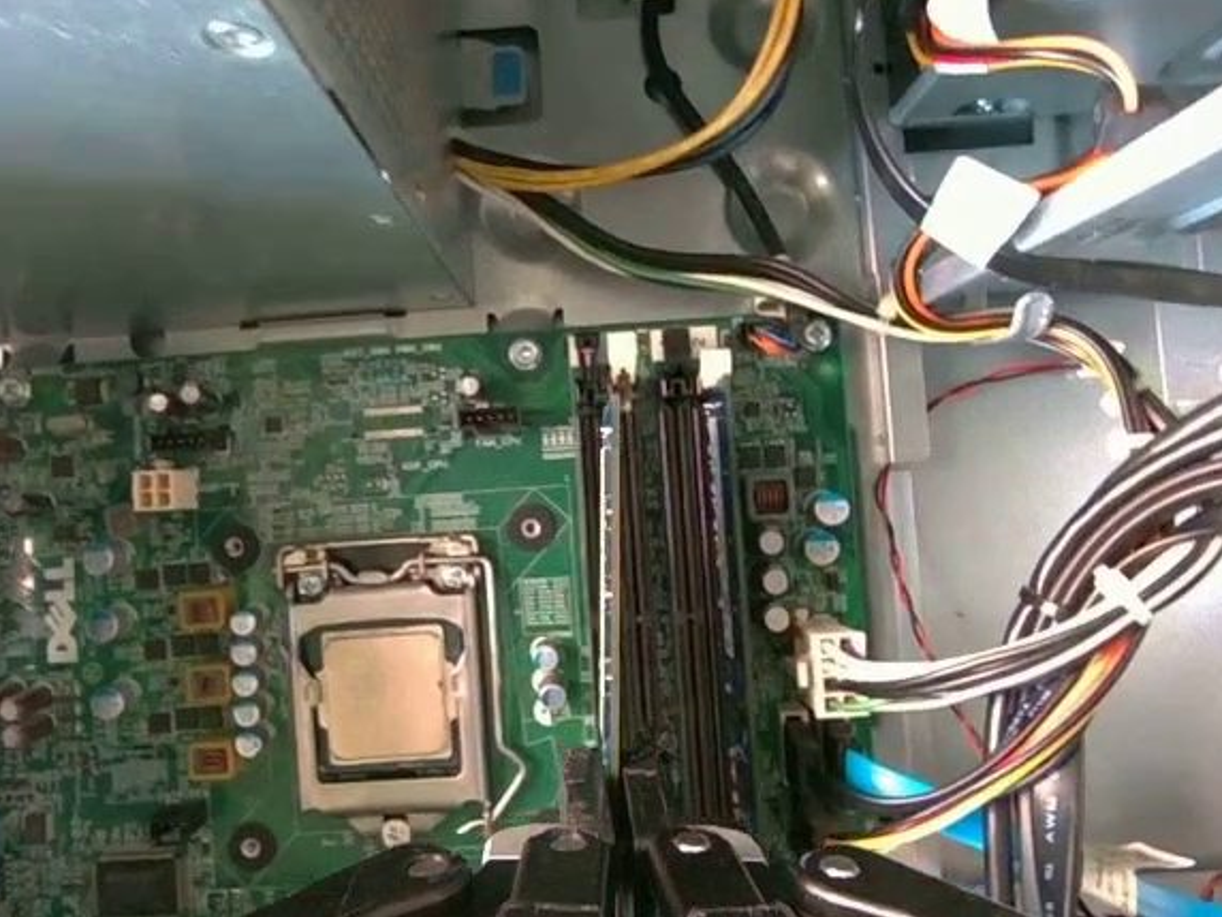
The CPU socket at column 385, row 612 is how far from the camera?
8.2 in
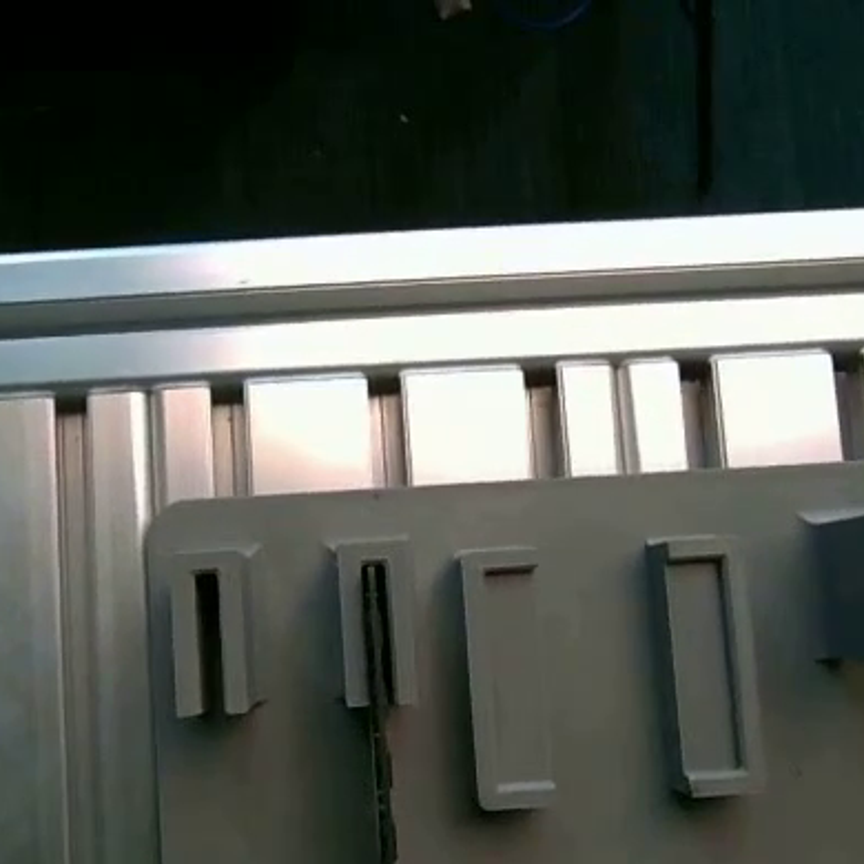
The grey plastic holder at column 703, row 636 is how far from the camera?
7.9 in
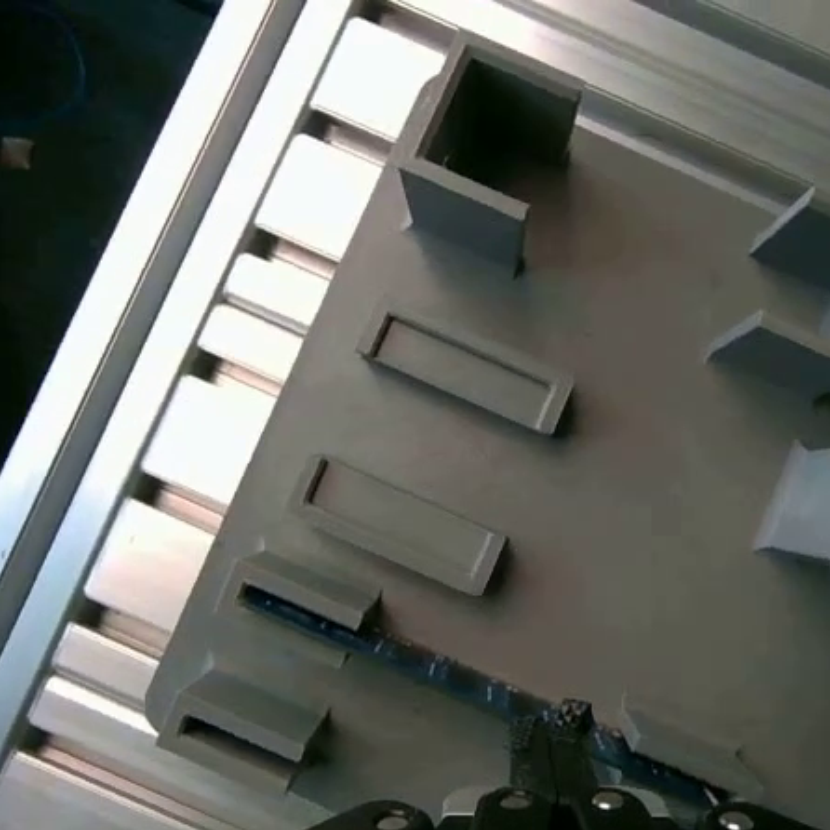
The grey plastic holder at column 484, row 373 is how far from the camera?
7.9 in
